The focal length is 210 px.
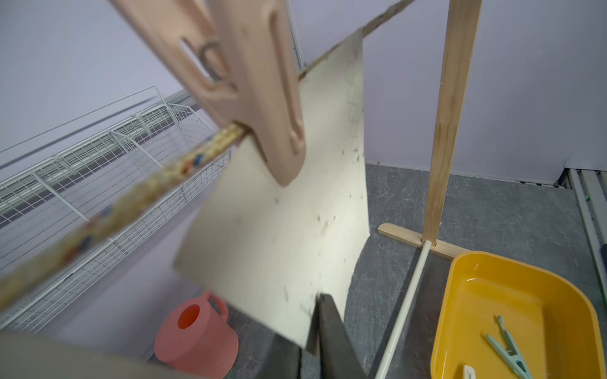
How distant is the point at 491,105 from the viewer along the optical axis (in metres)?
0.52

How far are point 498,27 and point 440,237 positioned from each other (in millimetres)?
425

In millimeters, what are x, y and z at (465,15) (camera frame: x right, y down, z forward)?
(158, -159, 211)

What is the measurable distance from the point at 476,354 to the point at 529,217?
0.32 metres

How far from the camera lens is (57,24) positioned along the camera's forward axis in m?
0.32

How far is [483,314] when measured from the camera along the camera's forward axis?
36.3 cm

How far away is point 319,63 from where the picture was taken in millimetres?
77

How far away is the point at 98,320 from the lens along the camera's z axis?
42.2cm

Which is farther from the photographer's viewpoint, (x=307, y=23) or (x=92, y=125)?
(x=307, y=23)

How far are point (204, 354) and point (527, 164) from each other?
83.4cm

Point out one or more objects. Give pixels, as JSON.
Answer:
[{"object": "string", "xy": [132, 196]}]

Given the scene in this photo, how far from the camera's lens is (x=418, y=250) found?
475 millimetres

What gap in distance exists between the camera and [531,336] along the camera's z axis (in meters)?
0.33

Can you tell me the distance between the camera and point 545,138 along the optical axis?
0.50 meters

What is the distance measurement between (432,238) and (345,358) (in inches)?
18.38

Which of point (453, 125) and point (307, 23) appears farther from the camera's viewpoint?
point (307, 23)

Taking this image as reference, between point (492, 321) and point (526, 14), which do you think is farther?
point (526, 14)

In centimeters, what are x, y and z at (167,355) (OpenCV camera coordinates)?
(-21.8, 24.8, 33.5)
